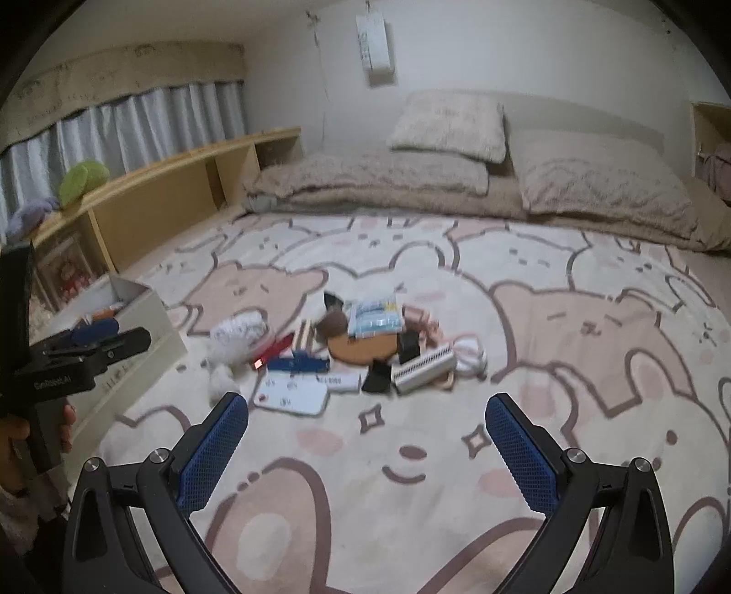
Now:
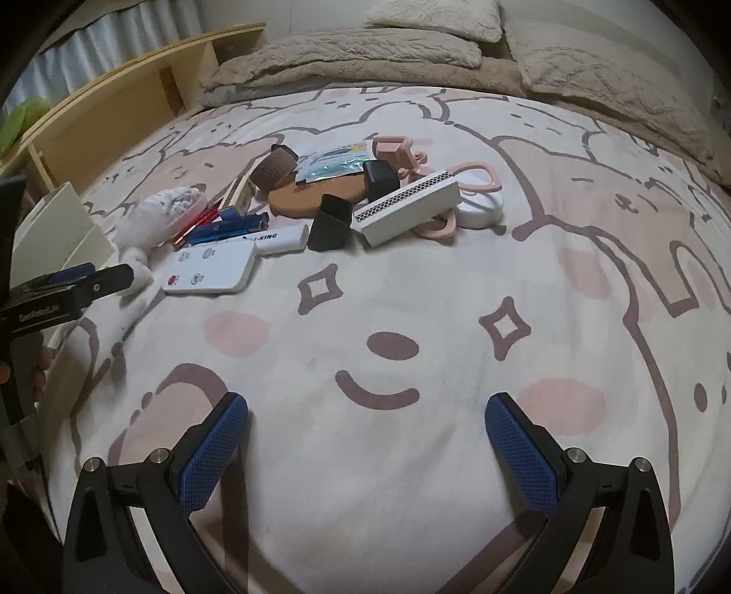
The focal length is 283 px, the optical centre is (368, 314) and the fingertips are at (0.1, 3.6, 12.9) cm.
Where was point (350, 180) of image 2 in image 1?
[387, 339]
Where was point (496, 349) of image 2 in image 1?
[470, 453]
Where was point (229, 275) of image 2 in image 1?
[311, 405]
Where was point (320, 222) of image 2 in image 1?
[371, 378]
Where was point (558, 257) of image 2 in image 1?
[519, 393]
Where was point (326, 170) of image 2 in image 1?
[369, 328]
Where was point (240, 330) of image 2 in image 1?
[322, 440]
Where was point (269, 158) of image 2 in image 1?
[328, 314]
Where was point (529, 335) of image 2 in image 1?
[489, 445]
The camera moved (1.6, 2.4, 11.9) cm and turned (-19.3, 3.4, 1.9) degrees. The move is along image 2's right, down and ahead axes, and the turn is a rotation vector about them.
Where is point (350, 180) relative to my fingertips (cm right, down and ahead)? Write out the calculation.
In image 1: (387, 339)
Lens distortion: too large to triangulate
Depth: about 21.1 cm
Right of the camera: about -1.5 cm
Down from the camera: about -10.9 cm
From the fingertips = (right, down, depth) - fingertips = (-1.5, -10.9, 21.1) - (0.1, 3.6, 12.9) = (-1.6, -14.5, 8.2) cm
Would the fingertips close on that exact spot? no
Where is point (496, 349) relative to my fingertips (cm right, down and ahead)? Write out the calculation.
In image 1: (470, 453)
Lens distortion: too large to triangulate
Depth: about 12.0 cm
Right of the camera: about 5.9 cm
Down from the camera: about 1.6 cm
From the fingertips = (right, down, depth) - fingertips = (5.9, 1.6, 12.0) - (0.1, 3.6, 12.9) = (5.8, -2.0, -0.9) cm
Would the fingertips close on that exact spot? no
